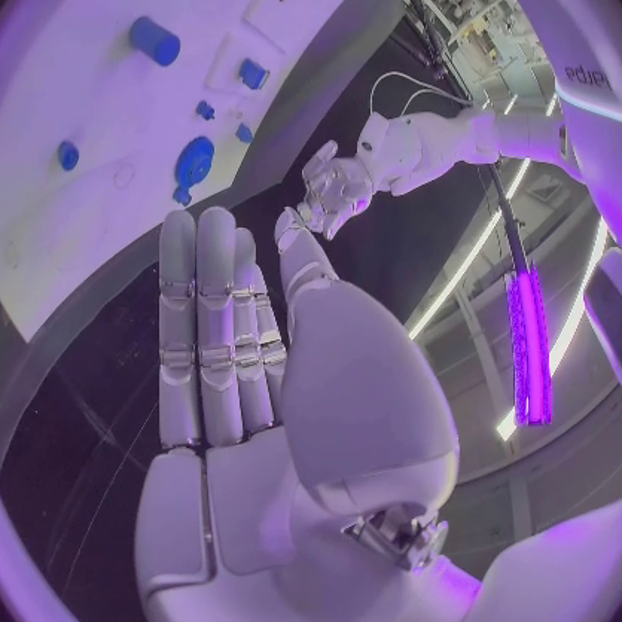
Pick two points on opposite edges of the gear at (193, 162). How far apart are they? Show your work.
Real size ≈ 5.8 cm
Endpoints: (181, 188), (206, 139)
Apparent size = √((206 - 181)² + (188 - 139)²) = 55 px
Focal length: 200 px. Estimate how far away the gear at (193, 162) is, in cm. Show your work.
Depth = focal length · real size / apparent size = 200 · 5.8 / 55 = 21.1 cm
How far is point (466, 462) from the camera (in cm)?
151.5
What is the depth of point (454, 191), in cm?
103.9
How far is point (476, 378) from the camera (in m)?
2.029
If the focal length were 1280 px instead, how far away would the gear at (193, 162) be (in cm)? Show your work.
Depth = focal length · real size / apparent size = 1280 · 5.8 / 55 = 135.0 cm
